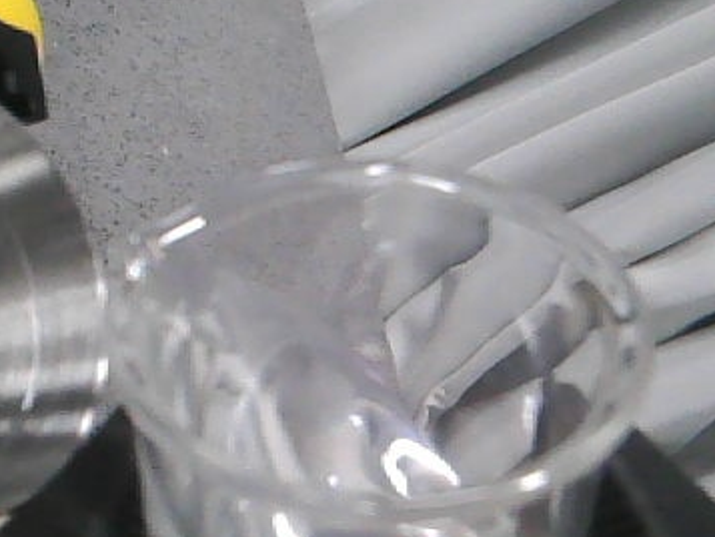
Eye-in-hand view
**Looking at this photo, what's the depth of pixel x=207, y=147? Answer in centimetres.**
Depth: 51.6 cm.

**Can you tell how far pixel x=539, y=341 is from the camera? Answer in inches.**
The camera is 6.3 in from pixel x=539, y=341.

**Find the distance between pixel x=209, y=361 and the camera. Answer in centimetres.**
12.6 cm from the camera.

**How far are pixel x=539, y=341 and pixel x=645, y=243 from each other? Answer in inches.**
15.7 in or so.

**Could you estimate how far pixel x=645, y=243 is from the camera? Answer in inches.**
It's roughly 21.2 in from the lens.

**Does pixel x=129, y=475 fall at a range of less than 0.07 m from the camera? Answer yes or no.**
no

